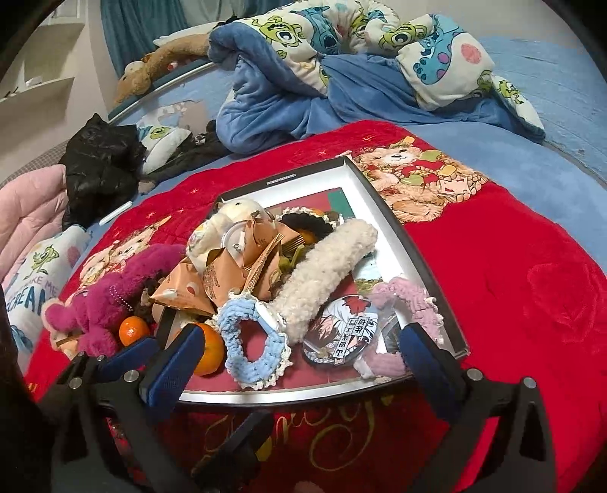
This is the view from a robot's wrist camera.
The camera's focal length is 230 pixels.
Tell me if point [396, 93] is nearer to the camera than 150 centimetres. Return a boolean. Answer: True
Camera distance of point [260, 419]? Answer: Roughly 8.3 centimetres
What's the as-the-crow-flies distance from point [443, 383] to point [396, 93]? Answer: Roughly 84.6 centimetres
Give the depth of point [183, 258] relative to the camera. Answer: Roughly 26.9 centimetres
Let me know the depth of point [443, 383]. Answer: Roughly 6.3 centimetres
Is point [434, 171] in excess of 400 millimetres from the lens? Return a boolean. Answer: False
